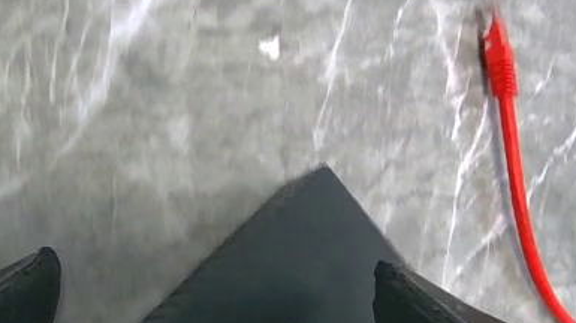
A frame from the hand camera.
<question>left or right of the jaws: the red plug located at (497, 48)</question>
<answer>right</answer>
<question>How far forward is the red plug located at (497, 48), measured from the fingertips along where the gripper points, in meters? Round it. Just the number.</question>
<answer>0.13</answer>
